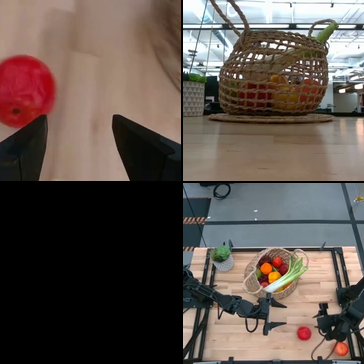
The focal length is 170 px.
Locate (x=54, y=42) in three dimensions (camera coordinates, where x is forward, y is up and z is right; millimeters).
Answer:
(267, 78, -59)

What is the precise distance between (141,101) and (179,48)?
0.12 metres

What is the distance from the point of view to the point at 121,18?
1.061 ft

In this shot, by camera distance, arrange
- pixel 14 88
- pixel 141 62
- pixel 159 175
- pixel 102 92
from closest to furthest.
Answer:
pixel 159 175, pixel 14 88, pixel 102 92, pixel 141 62

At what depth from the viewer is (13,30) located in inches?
9.90

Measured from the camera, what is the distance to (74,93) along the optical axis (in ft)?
0.82

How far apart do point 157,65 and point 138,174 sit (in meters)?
0.26

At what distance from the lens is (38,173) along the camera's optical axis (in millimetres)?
82

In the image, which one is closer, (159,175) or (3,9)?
(159,175)

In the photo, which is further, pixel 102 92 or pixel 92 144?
pixel 102 92

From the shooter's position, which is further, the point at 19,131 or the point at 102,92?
the point at 102,92

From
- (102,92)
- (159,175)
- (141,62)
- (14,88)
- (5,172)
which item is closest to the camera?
(5,172)

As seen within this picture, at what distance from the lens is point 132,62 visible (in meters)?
0.30

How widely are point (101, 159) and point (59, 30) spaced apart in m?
0.21

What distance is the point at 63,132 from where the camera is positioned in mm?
228

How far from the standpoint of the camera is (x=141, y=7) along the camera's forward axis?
1.138 feet

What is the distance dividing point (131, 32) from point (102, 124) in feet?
0.59

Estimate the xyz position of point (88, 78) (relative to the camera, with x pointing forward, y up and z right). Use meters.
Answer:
(0.265, 0.019, -0.004)

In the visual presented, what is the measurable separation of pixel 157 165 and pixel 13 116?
13.5 centimetres

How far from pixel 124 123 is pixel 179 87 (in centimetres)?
24.8

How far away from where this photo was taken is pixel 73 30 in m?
0.28

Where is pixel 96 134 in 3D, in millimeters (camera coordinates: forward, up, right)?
(241, -62, 8)

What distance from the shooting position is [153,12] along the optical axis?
34.1 cm
